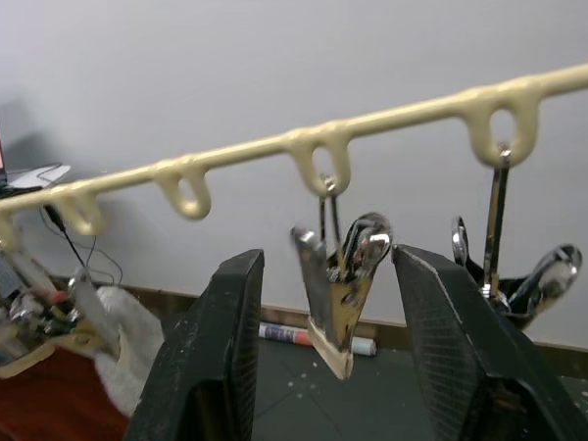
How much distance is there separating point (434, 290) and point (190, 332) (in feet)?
0.159

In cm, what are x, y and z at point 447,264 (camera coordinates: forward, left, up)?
(8.3, -3.4, -1.0)

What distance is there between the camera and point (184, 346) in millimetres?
66

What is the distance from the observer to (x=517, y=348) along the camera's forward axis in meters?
0.063

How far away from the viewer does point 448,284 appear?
75 millimetres

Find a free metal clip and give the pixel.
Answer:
[339, 279]

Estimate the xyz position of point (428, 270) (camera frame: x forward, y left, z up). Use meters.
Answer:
(0.082, -0.029, -0.011)

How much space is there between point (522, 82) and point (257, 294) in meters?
0.086

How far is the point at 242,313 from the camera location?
0.072 meters

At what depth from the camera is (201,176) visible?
0.378ft

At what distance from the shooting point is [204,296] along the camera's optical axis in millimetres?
77

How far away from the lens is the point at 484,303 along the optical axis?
71 mm

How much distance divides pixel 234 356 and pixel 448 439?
0.140 feet

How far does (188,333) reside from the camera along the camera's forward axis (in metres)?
0.069

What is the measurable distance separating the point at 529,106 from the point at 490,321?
64 millimetres
